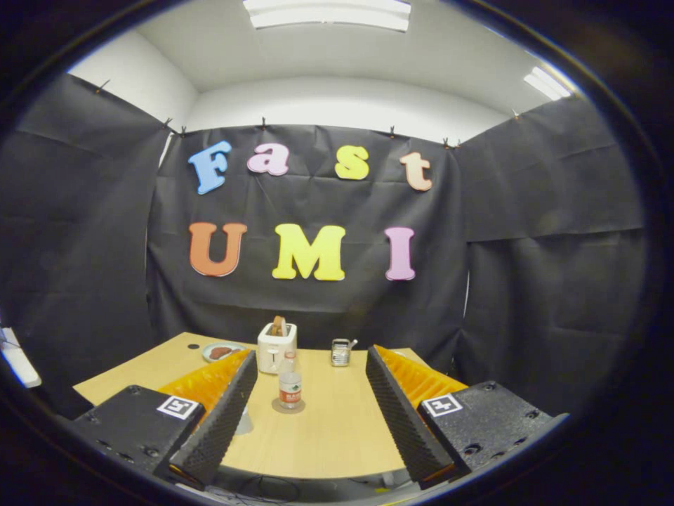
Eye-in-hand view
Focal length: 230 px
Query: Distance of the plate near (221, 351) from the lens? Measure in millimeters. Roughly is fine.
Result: 744mm
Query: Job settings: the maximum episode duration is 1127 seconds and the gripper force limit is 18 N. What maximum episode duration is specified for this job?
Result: The maximum episode duration is 1127 seconds.
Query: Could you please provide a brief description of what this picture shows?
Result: A two-fingered gripper faces a wooden table holding a white toaster, a bottle and a few other items, with colourful letters mounted on a black curtain behind it.
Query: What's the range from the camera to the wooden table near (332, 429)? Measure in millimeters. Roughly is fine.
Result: 416mm
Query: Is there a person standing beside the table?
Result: No, there is not.
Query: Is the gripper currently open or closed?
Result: It is open.
